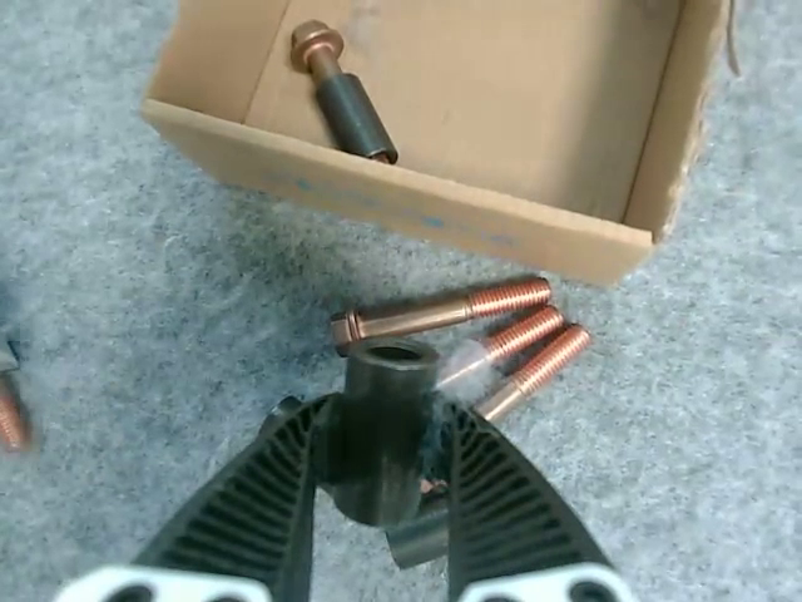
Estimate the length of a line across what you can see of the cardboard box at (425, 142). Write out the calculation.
Actual size ≈ 15.3 cm
Edge pixels: (172, 142), (693, 142)
Apparent size = 693 − 172 = 521 px
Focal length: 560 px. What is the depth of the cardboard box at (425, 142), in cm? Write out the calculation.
Distance from the camera = focal length × actual size ÷ apparent size = 560 × 15.3 ÷ 521 = 16.4 cm
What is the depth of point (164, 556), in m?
0.078
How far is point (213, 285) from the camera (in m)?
0.210
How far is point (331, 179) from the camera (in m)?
0.168
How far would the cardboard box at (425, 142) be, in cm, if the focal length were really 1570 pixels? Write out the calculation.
Distance from the camera = focal length × actual size ÷ apparent size = 1570 × 15.3 ÷ 521 = 46.1 cm
